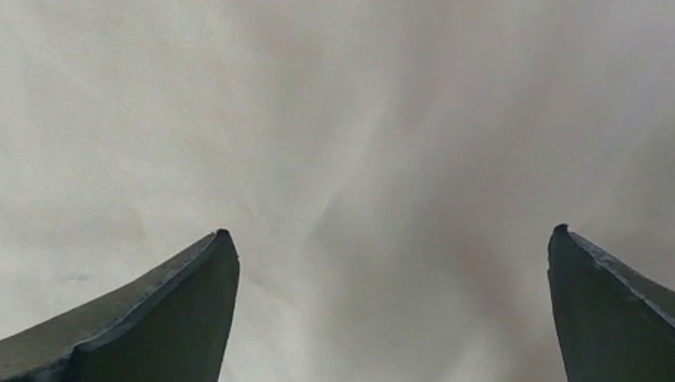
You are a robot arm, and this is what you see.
viewer distance to the spot at pixel (x=225, y=183):
19.3 centimeters
measured depth of the spot at pixel (x=316, y=66):
18.4 centimeters
the spot at pixel (x=17, y=153) camera range:
20.8 centimeters
